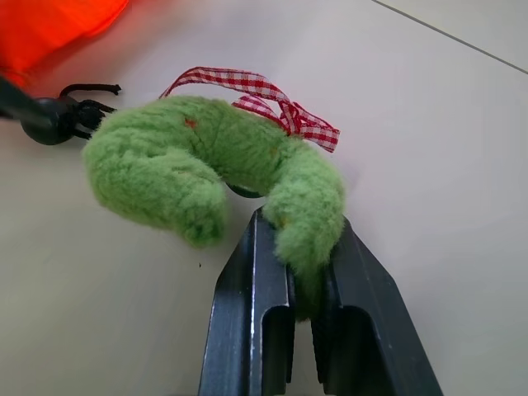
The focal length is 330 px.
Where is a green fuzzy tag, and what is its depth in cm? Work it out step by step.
Pixel: (207, 176)
Endpoints: (99, 127), (341, 231)
Apparent span = √((341 - 99)² + (231 - 127)²) = 263 px
True span ≈ 6.1 cm
Depth = focal length × true span / apparent span = 330 × 6.1 / 263 = 7.7 cm
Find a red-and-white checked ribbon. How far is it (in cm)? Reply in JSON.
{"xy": [290, 116], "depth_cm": 9.7}
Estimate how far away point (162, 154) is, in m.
0.08
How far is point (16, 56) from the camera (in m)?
0.13
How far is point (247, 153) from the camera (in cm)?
9.1
